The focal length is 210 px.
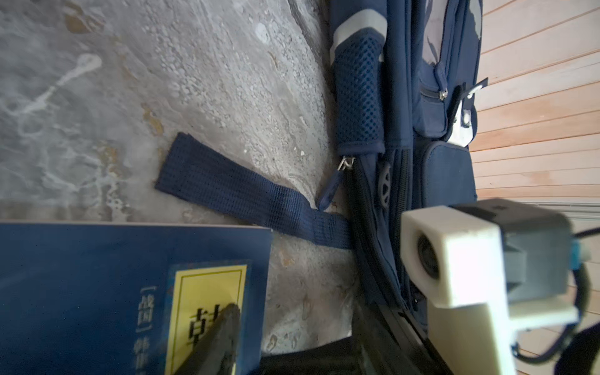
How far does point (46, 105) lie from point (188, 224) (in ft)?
0.188

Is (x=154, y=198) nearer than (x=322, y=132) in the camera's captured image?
Yes

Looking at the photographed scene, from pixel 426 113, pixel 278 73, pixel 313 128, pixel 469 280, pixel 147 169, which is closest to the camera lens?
pixel 469 280

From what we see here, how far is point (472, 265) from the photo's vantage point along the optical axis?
0.199 feet

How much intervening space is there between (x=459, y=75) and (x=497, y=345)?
30.1cm

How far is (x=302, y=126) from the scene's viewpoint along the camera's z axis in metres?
0.147

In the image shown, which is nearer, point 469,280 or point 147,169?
point 469,280

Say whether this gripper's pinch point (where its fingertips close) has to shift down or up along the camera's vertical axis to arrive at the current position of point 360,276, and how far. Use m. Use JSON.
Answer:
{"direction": "down", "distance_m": 0.025}

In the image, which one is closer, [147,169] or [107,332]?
[107,332]

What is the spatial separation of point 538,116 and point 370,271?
626 millimetres

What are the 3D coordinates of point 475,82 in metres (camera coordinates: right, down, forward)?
(0.251, -0.142, 0.291)

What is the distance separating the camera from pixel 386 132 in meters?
0.163

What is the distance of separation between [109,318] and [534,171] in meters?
0.910

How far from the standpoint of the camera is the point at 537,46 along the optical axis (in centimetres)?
39.0

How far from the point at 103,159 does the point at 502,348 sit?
142 millimetres

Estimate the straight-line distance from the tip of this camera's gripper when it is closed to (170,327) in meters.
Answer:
0.048

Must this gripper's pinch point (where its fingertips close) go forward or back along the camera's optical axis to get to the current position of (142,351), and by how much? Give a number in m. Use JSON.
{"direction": "back", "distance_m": 0.024}

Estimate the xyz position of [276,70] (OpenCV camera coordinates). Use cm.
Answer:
(-1.1, -7.1, 13.1)

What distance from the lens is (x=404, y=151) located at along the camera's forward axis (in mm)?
165

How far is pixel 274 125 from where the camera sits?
130mm

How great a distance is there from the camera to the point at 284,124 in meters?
0.135

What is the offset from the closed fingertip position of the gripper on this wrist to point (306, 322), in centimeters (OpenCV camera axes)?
(1.0, 3.6, 5.5)

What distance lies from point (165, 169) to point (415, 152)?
0.188 m

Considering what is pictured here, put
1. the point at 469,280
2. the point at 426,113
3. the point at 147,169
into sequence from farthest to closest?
the point at 426,113 > the point at 147,169 > the point at 469,280

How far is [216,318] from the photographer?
86 mm

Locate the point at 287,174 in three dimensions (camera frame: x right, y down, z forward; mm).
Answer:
(-4, -10, 137)

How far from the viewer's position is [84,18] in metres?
0.072
